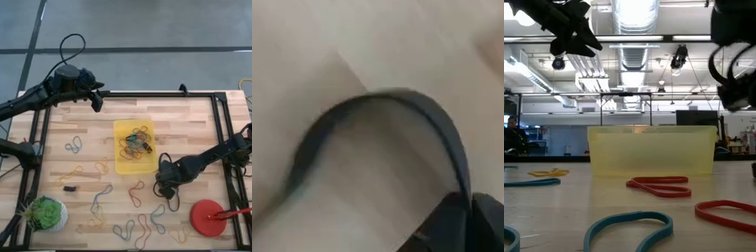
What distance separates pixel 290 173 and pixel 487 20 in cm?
7.3

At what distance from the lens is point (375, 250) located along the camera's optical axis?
11.3 cm

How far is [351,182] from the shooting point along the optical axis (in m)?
0.110

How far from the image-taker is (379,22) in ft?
0.324

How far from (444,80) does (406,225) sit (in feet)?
0.151

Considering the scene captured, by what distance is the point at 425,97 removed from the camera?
0.100 m

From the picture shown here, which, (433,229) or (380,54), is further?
(380,54)

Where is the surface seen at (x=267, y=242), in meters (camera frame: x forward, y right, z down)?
(0.119, -0.035, 0.038)

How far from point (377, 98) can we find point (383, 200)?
0.031 m

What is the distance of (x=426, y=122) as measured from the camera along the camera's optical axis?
10.1 cm

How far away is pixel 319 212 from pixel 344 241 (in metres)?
0.012

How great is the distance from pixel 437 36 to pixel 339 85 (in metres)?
0.031

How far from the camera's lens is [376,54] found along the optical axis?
0.100 meters

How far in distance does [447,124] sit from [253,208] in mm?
67

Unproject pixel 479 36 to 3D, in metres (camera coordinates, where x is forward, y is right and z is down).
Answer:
(0.094, 0.028, -0.024)

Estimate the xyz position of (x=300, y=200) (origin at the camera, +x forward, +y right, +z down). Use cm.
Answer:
(11.4, -2.3, 2.3)

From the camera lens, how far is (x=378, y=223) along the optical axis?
0.110 meters

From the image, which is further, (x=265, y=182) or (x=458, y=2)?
(x=265, y=182)

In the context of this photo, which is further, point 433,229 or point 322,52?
point 322,52

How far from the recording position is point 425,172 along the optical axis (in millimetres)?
104

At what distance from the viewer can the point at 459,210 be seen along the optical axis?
3.45 inches
